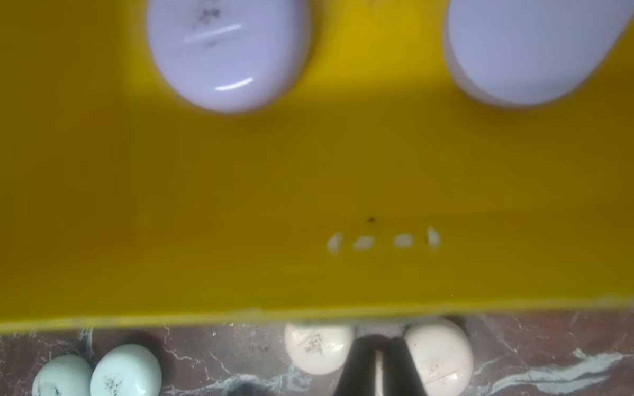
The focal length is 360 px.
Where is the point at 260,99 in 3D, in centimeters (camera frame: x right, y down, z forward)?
(-1.6, -2.8, 10.8)

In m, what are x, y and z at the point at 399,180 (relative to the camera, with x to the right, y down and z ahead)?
(0.027, -0.005, 0.111)

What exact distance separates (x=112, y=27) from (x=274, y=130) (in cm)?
6.1

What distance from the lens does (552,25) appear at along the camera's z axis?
0.256ft

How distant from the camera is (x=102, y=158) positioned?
123 mm

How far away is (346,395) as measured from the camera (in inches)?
3.08

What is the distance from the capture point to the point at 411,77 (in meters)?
0.108

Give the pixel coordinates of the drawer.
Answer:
[42,181]

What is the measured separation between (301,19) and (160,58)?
0.139 ft

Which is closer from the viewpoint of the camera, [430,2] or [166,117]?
[430,2]

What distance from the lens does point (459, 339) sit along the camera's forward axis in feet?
0.776

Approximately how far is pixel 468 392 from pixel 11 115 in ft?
0.922

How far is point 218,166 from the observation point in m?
0.127

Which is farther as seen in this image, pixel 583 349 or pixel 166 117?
pixel 583 349

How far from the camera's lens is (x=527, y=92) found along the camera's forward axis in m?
0.084

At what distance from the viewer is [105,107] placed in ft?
0.405

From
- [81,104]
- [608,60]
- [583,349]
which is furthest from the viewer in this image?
[583,349]

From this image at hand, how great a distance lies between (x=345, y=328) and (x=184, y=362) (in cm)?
13.5
